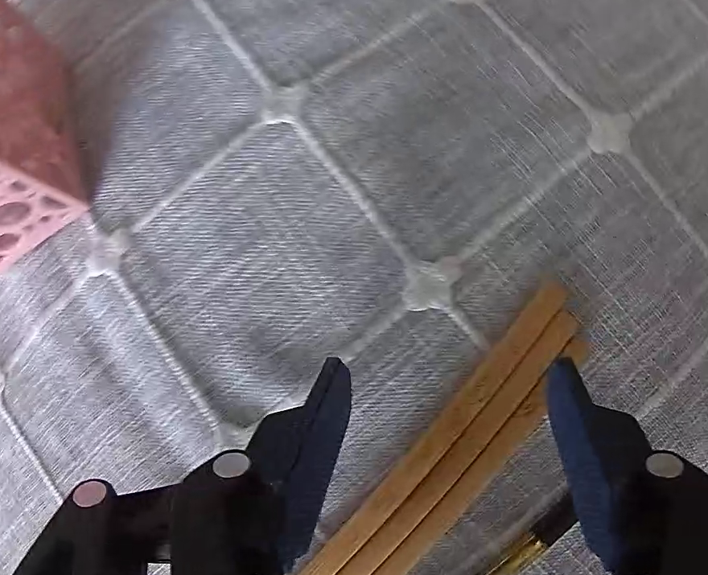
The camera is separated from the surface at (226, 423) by 14 cm.
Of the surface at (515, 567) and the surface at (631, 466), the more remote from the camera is the surface at (515, 567).
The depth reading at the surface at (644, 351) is 12 cm.
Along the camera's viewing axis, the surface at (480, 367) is 13 cm out.
